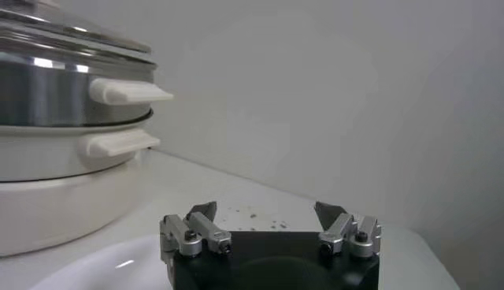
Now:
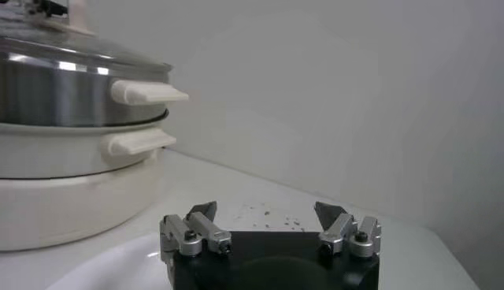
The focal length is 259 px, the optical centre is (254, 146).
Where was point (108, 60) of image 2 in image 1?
[87, 57]
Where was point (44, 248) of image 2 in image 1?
[15, 255]
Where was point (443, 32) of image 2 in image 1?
[427, 38]
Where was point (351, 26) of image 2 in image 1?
[338, 30]
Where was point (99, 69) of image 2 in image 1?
[78, 67]
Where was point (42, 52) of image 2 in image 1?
[15, 47]
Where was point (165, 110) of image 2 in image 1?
[149, 110]
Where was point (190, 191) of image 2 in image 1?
[175, 193]
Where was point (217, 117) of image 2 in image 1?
[205, 118]
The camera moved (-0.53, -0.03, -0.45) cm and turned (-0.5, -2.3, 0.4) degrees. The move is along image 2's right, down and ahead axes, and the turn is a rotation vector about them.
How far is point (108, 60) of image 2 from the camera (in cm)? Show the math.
In image 1: (87, 57)
Lens distortion: small
Without the rotation = (87, 57) rotated by (0.5, 2.3, -0.4) degrees = (100, 58)
Shift in x = 100 - 108 = -8 px, too small to triangulate
Depth by eye ≈ 26.0 cm
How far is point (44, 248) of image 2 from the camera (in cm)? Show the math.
In image 1: (15, 255)
Lens distortion: small
Without the rotation = (15, 255) rotated by (0.5, 2.3, -0.4) degrees = (35, 250)
Shift in x = 35 - 44 = -9 px, too small to triangulate
Depth by eye ≈ 29.4 cm
